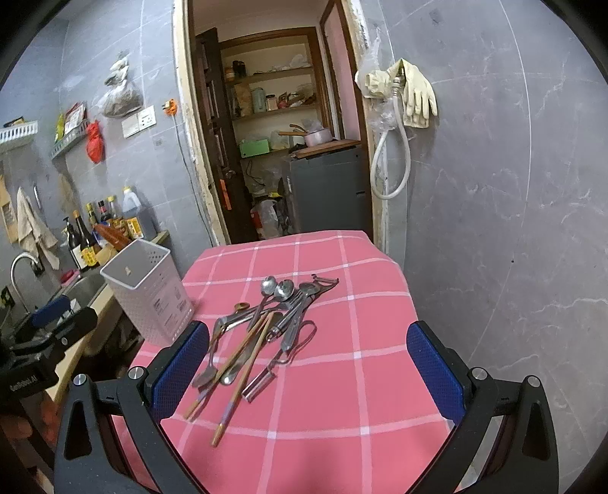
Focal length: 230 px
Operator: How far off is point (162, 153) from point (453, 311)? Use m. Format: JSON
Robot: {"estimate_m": 1.248}
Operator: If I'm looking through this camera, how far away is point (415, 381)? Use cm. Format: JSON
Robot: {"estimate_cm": 22.8}
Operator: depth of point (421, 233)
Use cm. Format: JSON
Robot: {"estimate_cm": 85.8}
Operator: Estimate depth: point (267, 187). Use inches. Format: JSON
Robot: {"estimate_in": 80.5}
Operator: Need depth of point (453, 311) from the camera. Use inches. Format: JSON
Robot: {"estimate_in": 27.5}
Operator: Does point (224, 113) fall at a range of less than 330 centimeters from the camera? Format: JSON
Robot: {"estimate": true}
